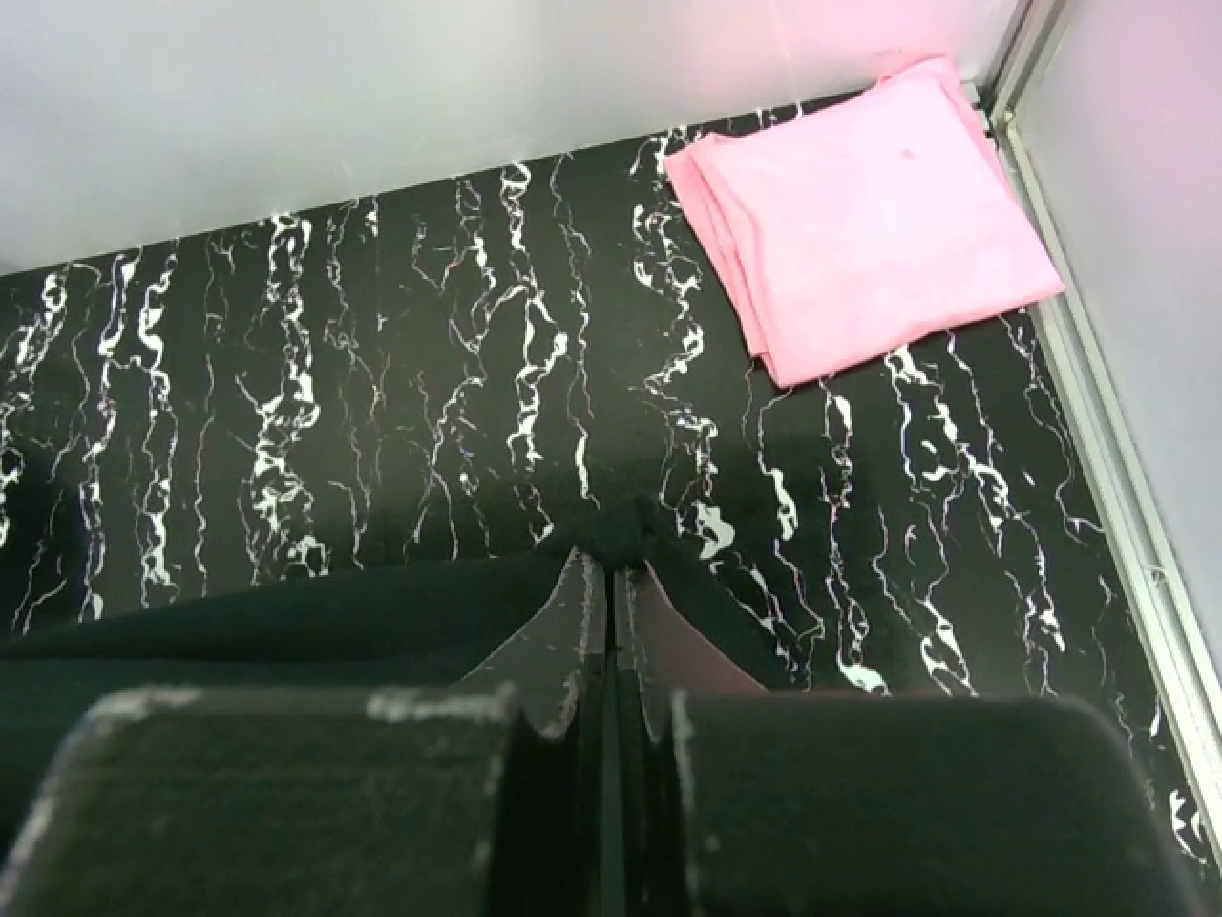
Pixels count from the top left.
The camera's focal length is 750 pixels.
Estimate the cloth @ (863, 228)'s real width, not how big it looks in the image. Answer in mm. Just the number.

230

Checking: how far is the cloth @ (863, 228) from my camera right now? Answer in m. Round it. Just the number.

0.57

